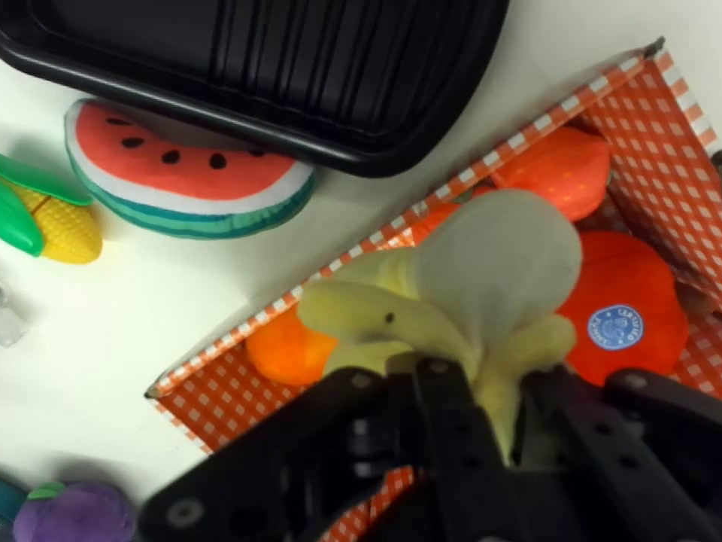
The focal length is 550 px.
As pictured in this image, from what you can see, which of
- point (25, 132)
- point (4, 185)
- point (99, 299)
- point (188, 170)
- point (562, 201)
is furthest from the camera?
point (99, 299)

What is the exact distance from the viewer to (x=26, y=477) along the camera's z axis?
44.8cm

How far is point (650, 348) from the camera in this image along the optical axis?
25.7 centimetres

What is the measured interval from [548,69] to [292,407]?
23.8 centimetres

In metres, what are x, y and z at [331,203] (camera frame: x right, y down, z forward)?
(-0.017, -0.039, 0.319)

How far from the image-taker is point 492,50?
9.97 inches

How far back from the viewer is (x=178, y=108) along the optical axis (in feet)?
0.906

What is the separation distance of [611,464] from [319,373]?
0.777ft

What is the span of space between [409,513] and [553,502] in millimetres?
23

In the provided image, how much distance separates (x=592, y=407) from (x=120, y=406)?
380mm

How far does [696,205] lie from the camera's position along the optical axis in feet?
0.738

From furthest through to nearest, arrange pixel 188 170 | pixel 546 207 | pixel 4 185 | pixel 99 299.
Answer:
pixel 99 299, pixel 4 185, pixel 188 170, pixel 546 207

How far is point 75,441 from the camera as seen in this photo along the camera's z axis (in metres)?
0.424

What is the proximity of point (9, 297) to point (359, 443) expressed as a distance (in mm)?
342

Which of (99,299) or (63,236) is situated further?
(99,299)

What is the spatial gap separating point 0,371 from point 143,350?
0.115 m

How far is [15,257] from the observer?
35.3 cm

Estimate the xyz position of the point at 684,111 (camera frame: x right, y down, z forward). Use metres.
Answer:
(0.110, -0.055, 0.190)

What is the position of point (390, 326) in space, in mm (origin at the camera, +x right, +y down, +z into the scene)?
(7, 14, 140)

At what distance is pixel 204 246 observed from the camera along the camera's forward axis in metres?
0.339

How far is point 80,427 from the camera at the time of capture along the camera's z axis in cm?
41.7

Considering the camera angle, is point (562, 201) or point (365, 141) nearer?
point (562, 201)

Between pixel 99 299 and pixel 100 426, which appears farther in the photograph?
pixel 100 426
